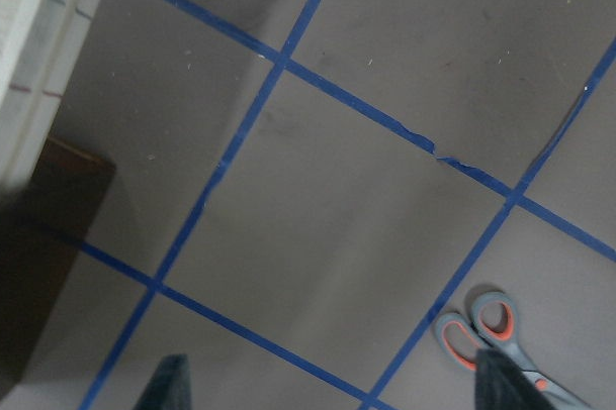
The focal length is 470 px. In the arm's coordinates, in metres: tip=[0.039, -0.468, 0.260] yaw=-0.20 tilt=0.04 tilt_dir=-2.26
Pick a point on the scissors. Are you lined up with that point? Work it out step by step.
Scissors: pixel (485, 336)
Where the gripper would land: (315, 215)
Gap right in the picture ~ 0.157 m
Gap up in the picture ~ -0.119 m
Picture right, in the arm's axes = (cos(yaw), sin(yaw)) = (cos(-0.20), sin(-0.20)) = (0.980, -0.199)
Picture up, in the arm's axes = (-sin(yaw), cos(yaw)) = (0.199, 0.980)
Move = gap right * picture right + gap up * picture up = 0.157 * (0.980, -0.199) + (-0.119) * (0.199, 0.980) = (0.130, -0.148) m
New position = tip + move = (0.039, -0.468) + (0.130, -0.148) = (0.169, -0.616) m
Length of the move = sqrt(0.130**2 + (-0.148)**2) = 0.197 m
Lined up (within 0.02 m)? 0.197 >= 0.02, so no
